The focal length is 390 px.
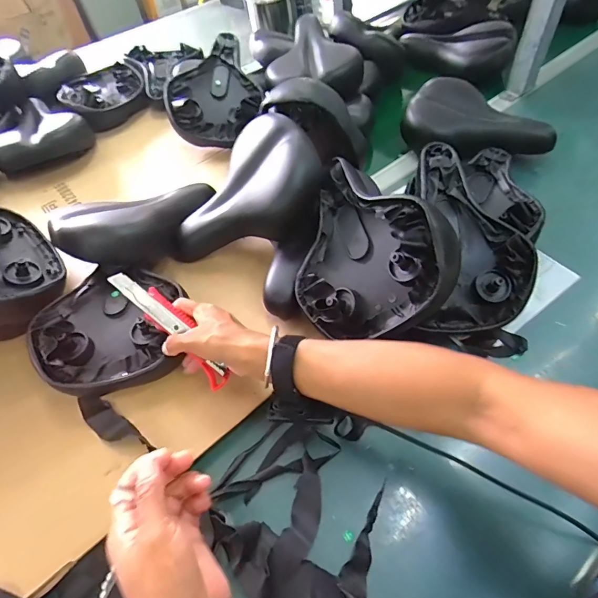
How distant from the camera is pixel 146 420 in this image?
457 mm

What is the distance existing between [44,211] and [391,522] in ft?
2.552

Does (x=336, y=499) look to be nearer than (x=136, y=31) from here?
Yes

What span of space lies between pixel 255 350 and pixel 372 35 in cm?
80.8

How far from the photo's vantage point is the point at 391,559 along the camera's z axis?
0.534 m

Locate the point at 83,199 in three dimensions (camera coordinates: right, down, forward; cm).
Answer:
(-41.1, -19.0, 74.6)

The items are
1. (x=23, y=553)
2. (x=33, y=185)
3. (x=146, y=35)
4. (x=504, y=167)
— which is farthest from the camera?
(x=146, y=35)

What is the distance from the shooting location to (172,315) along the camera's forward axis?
0.439 m

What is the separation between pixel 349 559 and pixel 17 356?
0.475 meters

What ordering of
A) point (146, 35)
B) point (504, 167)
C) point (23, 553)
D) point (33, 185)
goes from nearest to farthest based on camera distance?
point (23, 553)
point (504, 167)
point (33, 185)
point (146, 35)

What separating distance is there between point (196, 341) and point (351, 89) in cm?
64.9

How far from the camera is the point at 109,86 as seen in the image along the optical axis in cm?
89.2

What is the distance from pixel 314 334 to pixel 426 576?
1.174 feet

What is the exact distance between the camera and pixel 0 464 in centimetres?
43.8

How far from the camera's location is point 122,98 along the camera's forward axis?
2.853 ft

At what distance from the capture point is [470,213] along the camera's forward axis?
19.29 inches

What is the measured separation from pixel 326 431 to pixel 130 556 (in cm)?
22.8

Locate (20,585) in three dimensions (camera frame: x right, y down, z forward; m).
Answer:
(-0.258, 0.266, 0.362)

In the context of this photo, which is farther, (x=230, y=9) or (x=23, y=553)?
(x=230, y=9)

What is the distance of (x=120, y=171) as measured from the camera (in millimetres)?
772

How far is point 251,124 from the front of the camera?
577 mm

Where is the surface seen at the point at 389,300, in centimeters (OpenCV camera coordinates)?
(10.0, 0.1, 43.0)

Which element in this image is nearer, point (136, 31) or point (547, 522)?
point (547, 522)
